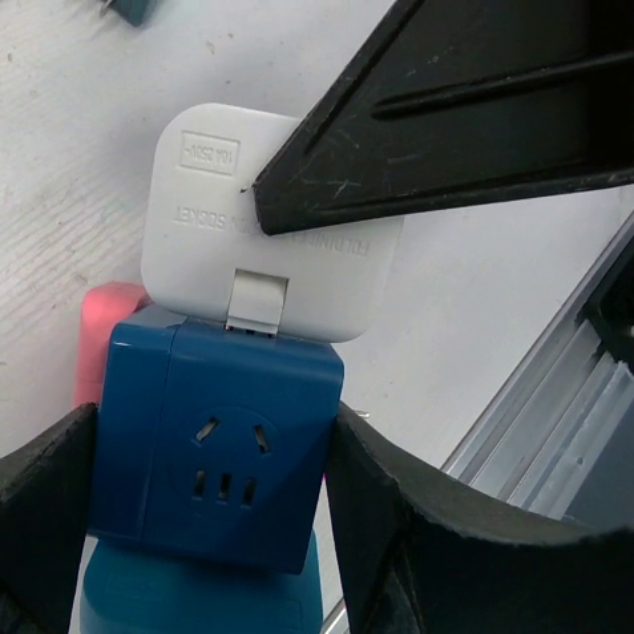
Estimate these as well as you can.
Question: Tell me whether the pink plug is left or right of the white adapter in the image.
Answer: Left.

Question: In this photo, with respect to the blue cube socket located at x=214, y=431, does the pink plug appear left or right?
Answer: Left.

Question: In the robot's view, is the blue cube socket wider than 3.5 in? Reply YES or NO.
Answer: NO.

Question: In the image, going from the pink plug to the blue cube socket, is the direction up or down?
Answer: Down.

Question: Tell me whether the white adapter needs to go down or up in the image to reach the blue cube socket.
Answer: Down.

